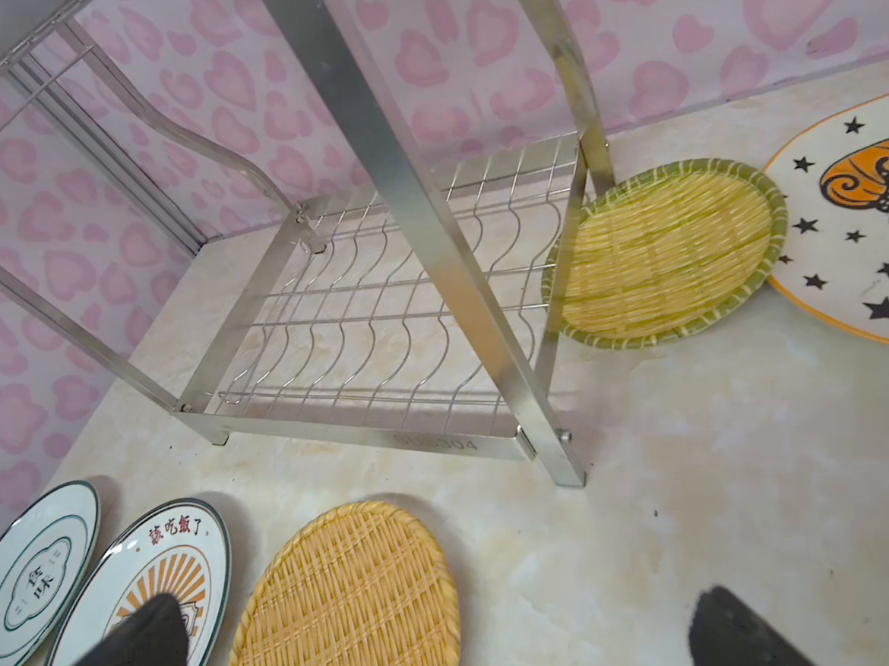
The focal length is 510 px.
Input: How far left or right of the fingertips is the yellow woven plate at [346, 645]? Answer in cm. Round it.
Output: left: 6 cm
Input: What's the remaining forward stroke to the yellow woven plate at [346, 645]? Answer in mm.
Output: 156 mm
